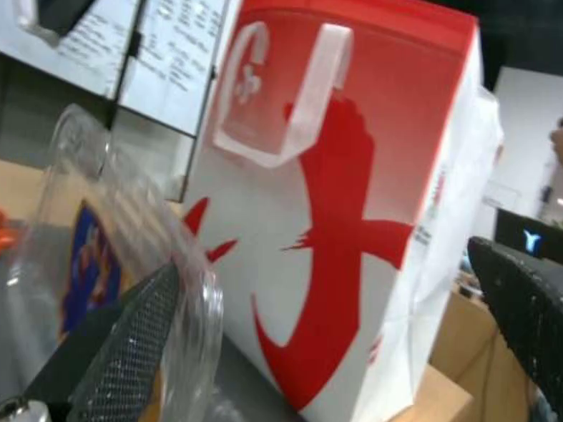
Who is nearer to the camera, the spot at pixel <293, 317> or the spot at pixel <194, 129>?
The spot at pixel <293, 317>

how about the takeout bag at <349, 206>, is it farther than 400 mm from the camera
No

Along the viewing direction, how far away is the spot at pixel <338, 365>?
About 287 mm

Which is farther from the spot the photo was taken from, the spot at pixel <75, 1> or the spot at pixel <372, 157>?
The spot at pixel <75, 1>

